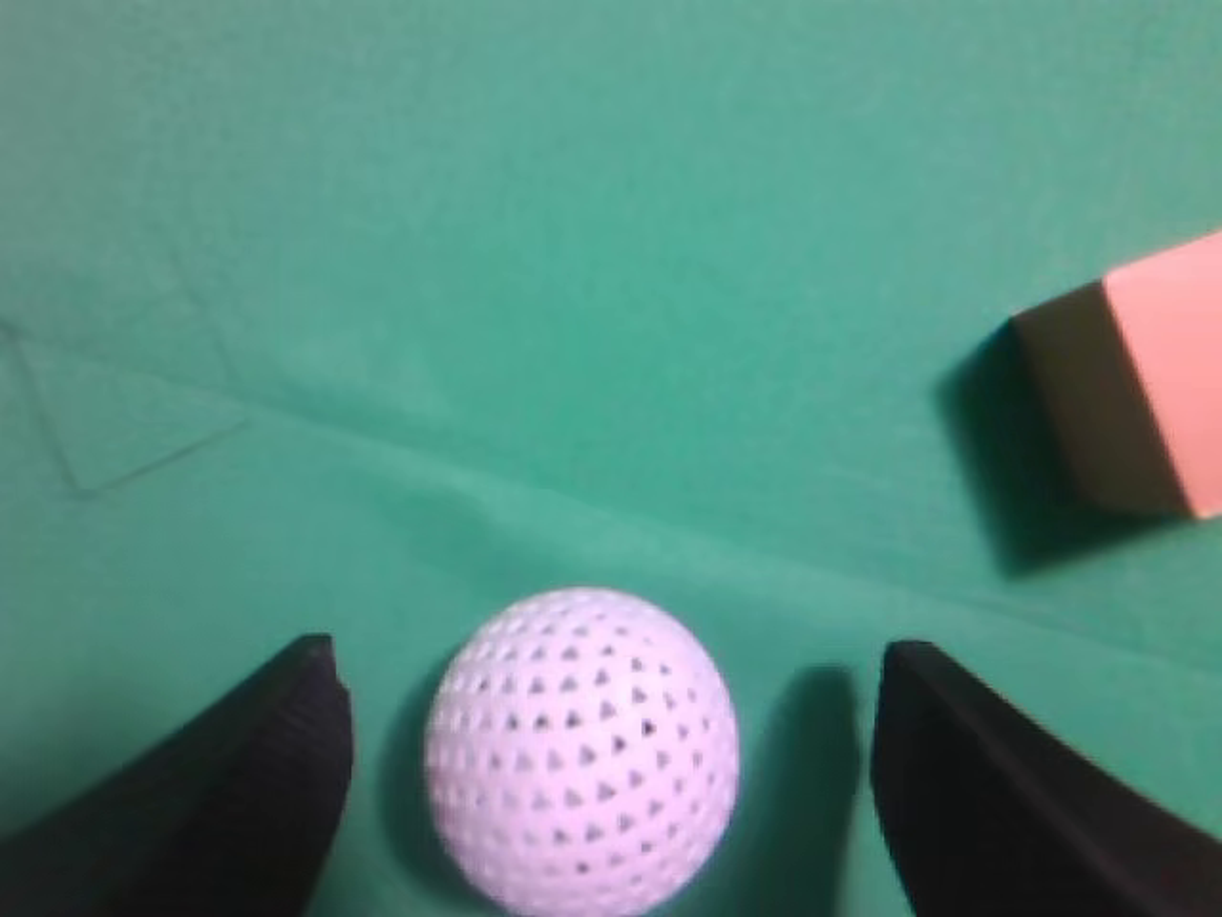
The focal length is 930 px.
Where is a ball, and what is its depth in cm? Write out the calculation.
Location: (583, 740)
Edge pixels: (426, 752), (737, 752)
Size in pixels = 737 - 426 = 311 px
Real size ~ 4.0 cm
Distance from the camera = focal length * real size / size in pixels = 930 * 4.0 / 311 = 12.0 cm
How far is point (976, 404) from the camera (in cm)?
14.6
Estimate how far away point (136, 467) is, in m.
0.153
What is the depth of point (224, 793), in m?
0.082
